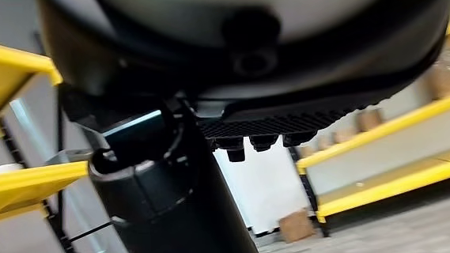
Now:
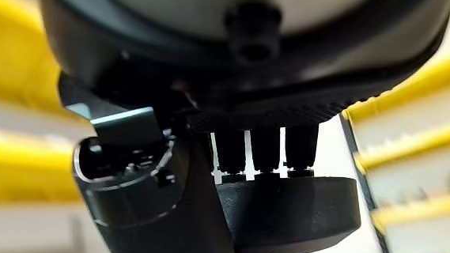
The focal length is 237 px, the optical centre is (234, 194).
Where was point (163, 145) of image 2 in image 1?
on the gripper
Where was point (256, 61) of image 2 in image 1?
on the gripper
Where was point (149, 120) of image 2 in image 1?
on the gripper
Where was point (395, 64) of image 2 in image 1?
on the gripper
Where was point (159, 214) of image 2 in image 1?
on the gripper
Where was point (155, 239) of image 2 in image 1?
on the gripper
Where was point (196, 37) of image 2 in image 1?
on the gripper
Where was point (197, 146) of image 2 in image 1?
on the gripper
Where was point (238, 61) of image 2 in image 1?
on the gripper
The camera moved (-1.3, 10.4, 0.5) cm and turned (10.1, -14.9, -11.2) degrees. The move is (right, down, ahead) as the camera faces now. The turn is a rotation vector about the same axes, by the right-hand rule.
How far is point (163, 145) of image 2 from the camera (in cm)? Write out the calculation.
Same point in image 1: it moves with the camera, so can't triangulate
Depth ≈ 6.0 cm
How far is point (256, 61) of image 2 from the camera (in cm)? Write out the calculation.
Same point in image 1: it moves with the camera, so can't triangulate
Depth ≈ 5.0 cm
